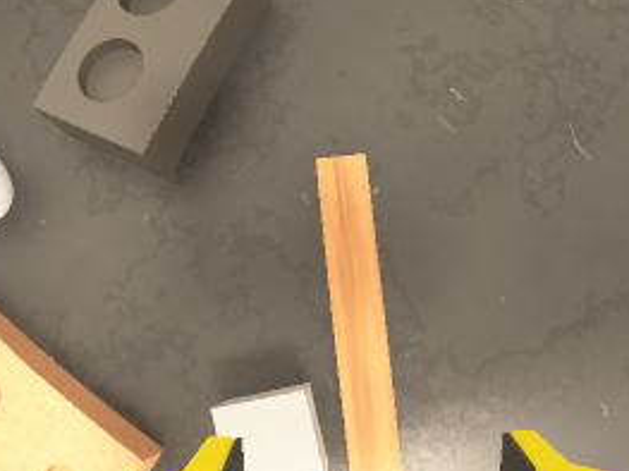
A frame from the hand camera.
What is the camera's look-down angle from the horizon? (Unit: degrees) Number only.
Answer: 79
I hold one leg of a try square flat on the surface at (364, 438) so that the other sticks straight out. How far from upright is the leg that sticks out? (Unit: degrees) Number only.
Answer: 0
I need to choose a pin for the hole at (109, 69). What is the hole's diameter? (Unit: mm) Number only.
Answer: 36
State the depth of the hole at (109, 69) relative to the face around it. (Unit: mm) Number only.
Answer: 12
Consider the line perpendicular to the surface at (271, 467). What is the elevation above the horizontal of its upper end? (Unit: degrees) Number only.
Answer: 90
